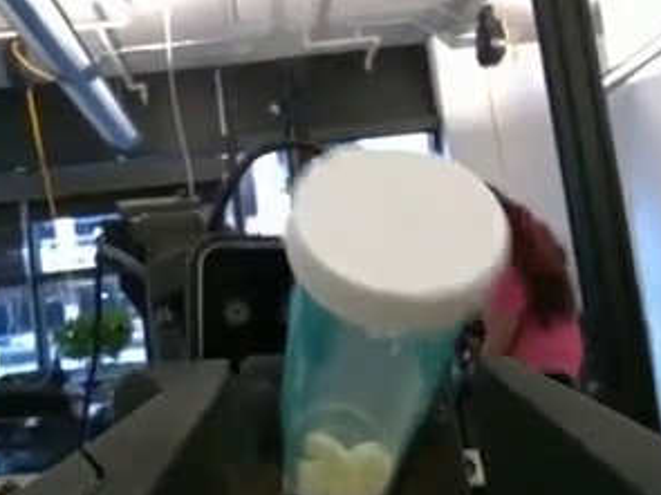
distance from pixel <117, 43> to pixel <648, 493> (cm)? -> Roughly 440.2 centimetres.
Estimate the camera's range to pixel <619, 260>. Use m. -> Roughly 0.593 metres.
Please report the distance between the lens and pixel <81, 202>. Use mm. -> Roughly 4377 millimetres.
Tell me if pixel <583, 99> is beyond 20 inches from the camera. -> Yes.
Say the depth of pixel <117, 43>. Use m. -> Roughly 4.113 metres.
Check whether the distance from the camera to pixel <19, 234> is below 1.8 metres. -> No.
